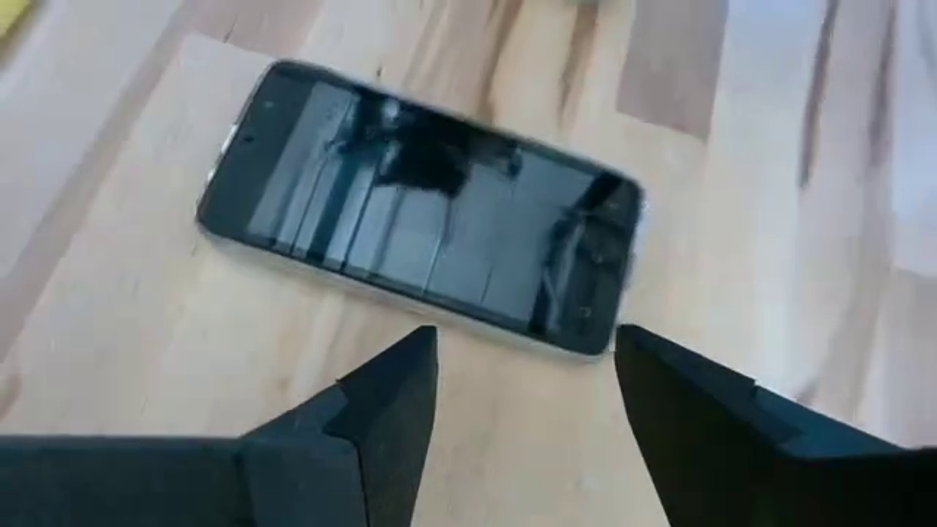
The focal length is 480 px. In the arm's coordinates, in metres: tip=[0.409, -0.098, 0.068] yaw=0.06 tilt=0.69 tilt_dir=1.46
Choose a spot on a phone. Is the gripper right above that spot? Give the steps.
Phone: at (366, 185)
Where the gripper would land: (474, 382)
Gap right in the image ≈ -0.042 m
Gap up in the image ≈ 0.070 m
Image right, in the arm's axes = (cos(yaw), sin(yaw)) = (cos(0.06), sin(0.06)) = (0.998, 0.060)
Image up, in the arm's axes = (-sin(yaw), cos(yaw)) = (-0.060, 0.998)
Move = gap right * image right + gap up * image up = -0.042 * (0.998, 0.060) + 0.070 * (-0.060, 0.998) = (-0.046, 0.067) m
Target = tip + move = (0.409, -0.098) + (-0.046, 0.067) = (0.363, -0.031) m
Distance to move = sqrt((-0.046)^2 + 0.067^2) = 0.081 m
Lined up (within 0.02 m)? 0.081 >= 0.02, so no
